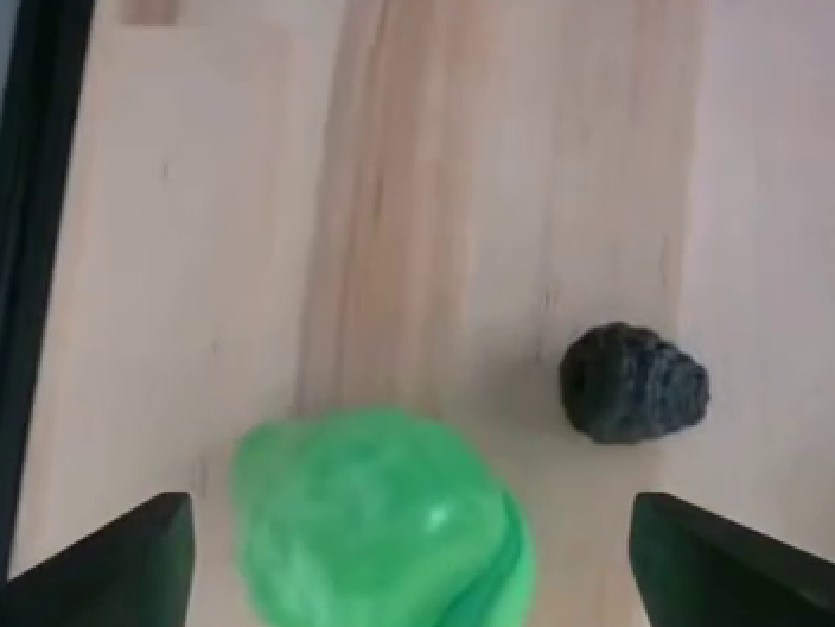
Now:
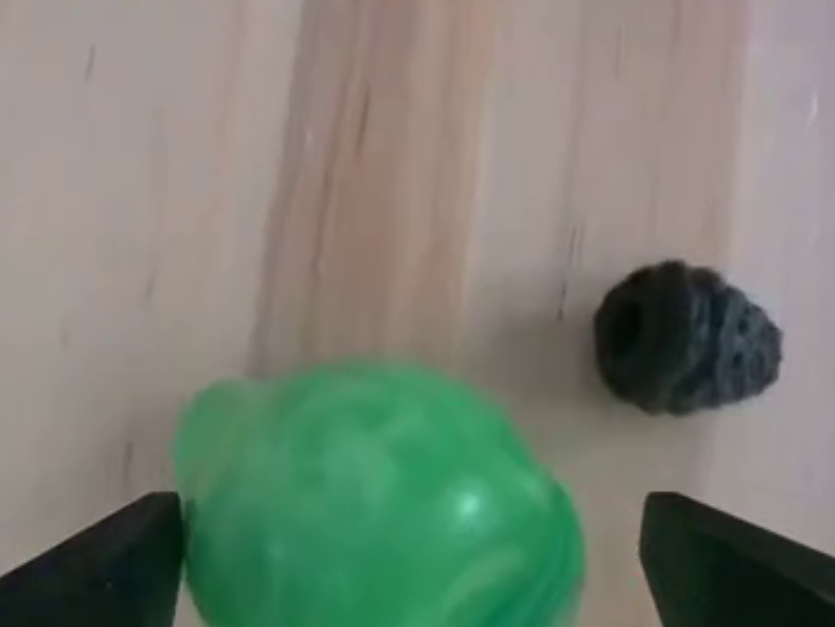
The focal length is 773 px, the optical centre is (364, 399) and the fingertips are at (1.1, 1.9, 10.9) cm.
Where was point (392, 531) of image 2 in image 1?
[381, 535]
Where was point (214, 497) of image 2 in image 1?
[256, 508]
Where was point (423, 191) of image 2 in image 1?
[426, 260]
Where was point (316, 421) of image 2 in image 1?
[326, 454]
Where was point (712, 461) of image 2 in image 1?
[658, 478]
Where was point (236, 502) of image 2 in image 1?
[270, 511]
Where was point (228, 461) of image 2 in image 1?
[266, 482]
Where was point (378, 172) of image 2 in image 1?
[389, 245]
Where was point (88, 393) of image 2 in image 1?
[173, 423]
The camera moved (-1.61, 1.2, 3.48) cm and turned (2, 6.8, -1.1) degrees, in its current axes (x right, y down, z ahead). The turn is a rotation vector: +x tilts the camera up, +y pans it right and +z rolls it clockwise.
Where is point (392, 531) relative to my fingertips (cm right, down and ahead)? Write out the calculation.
Match in image 1: (381, 535)
Lens distortion: small
Corrected for the turn = (381, 535) rotated by (-2, -6.8, 1.1) degrees = (286, 563)
Parallax in x = 286 - 392 = -106 px
Pixels from centre = 286 - 364 = -78 px
Depth = (focal length · move right - pixels from centre · move ahead) / parallax = (773 · (-1.61) - (-78) · 3.48) / (-106) = (-1244.53 - (-271.44)) / (-106) = -973.09 / (-106) = 9.2 cm
Right of the camera = (x - centre x) · depth / focal length = (392 - 364) · 9.2 / 773 = 0.3 cm
Down from the camera = (y - centre y) · depth / focal length = (531 - 399) · 9.2 / 773 = 1.6 cm
Offset = (right, down, depth) - fingertips = (0.3, 1.6, 9.2) - (1.1, 1.9, 10.9) = (-0.8, -0.3, -1.7) cm
Between the fingers? yes
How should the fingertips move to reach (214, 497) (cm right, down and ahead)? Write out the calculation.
Match in image 1: (256, 508)
Lens distortion: small
Corrected for the turn = (256, 508) rotated by (-2, -6.8, 1.1) degrees = (157, 536)
Parallax in x = 157 - 214 = -57 px
Pixels from centre = 157 - 364 = -207 px
Depth = (focal length · move right - pixels from centre · move ahead) / parallax = (773 · (-1.61) - (-207) · 3.48) / (-57) = (-1244.53 - (-720.36)) / (-57) = -524.17 / (-57) = 9.2 cm
Right of the camera = (x - centre x) · depth / focal length = (214 - 364) · 9.2 / 773 = -1.8 cm
Down from the camera = (y - centre y) · depth / focal length = (497 - 399) · 9.2 / 773 = 1.2 cm
Offset = (right, down, depth) - fingertips = (-1.8, 1.2, 9.2) - (1.1, 1.9, 10.9) = (-2.9, -0.7, -1.7) cm
Between the fingers? maybe
